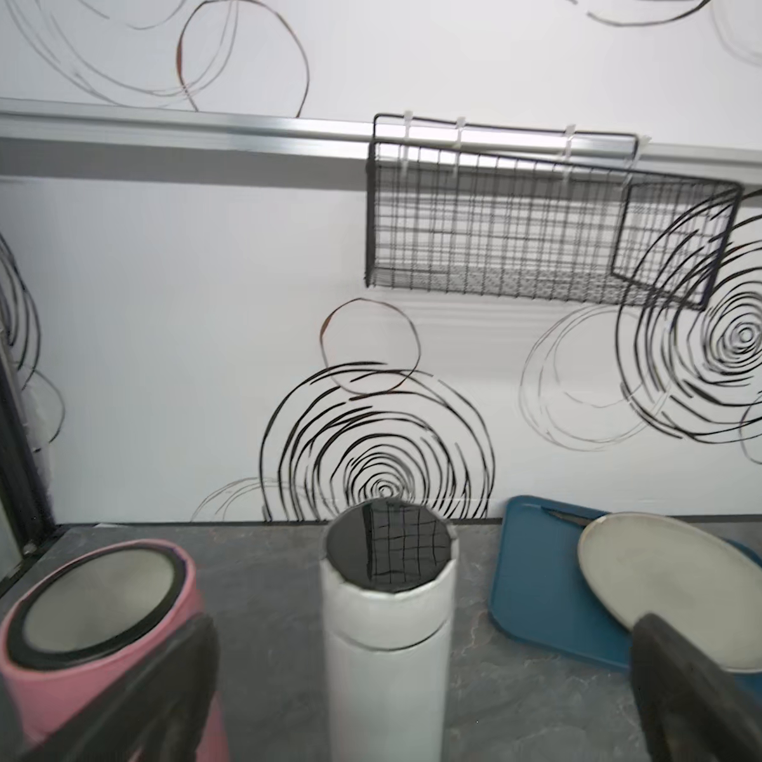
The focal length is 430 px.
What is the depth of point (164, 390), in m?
0.52
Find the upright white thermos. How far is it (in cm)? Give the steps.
Position in the image: (386, 665)
Edge pixels: (323, 630), (452, 630)
Apparent size = 452 − 323 = 129 px
Actual size ≈ 5.1 cm
Depth = focal length × actual size / apparent size = 430 × 5.1 / 129 = 17.0 cm
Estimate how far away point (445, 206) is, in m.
0.45
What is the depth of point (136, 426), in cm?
53.1
